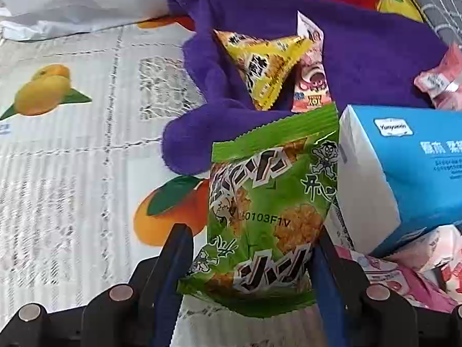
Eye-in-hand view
Q: Cutting the print down the middle and keeping only the left piece, would you still have most of the purple towel @ (x=372, y=54)?
A: No
Q: On which side should I place a label so it sits over the blue tissue pack, right or left?
A: Right
